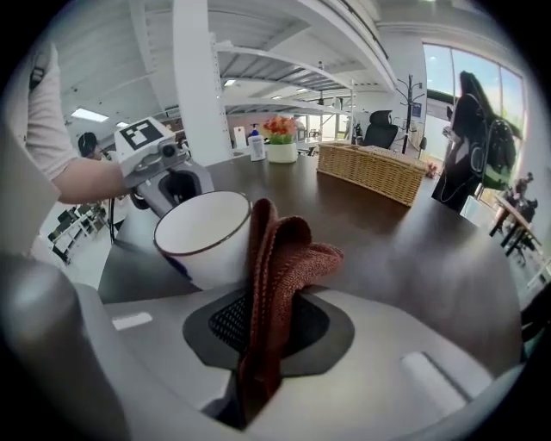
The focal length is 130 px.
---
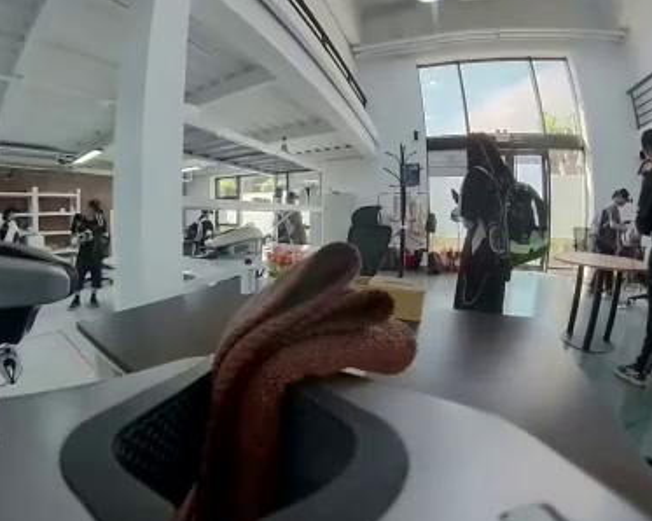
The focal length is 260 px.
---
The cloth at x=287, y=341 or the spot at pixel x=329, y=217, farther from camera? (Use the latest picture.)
spot at pixel x=329, y=217

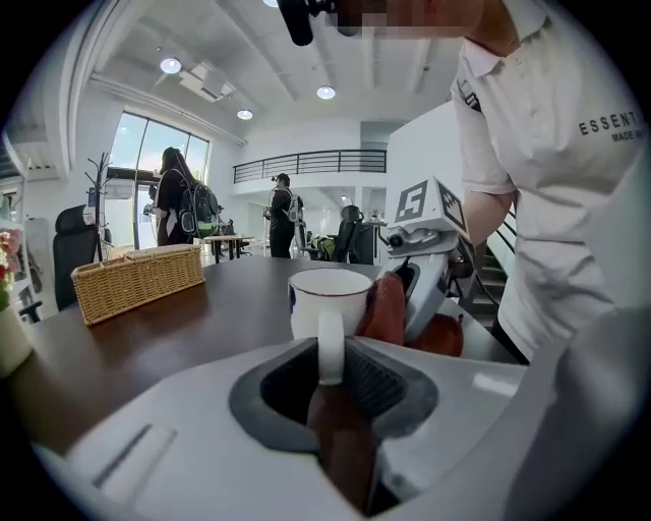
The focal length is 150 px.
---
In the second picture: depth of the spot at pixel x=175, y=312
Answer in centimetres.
73

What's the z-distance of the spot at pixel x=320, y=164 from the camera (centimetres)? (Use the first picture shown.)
41

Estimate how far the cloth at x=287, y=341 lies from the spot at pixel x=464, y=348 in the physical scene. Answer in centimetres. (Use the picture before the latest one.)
74

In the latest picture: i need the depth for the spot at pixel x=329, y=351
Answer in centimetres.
10

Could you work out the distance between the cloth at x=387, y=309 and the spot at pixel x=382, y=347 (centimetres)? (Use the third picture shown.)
3

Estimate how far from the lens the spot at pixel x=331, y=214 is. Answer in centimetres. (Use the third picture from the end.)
24

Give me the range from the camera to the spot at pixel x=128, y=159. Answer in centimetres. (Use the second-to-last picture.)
79

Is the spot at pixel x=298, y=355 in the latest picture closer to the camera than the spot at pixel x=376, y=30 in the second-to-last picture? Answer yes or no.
Yes

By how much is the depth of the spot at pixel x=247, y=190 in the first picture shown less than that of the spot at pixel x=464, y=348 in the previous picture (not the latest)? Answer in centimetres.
34

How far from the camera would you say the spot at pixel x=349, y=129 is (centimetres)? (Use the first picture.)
169

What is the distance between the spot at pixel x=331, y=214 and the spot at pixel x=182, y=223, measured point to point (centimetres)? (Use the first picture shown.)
23

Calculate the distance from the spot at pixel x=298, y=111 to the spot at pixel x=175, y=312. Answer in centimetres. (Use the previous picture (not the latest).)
359

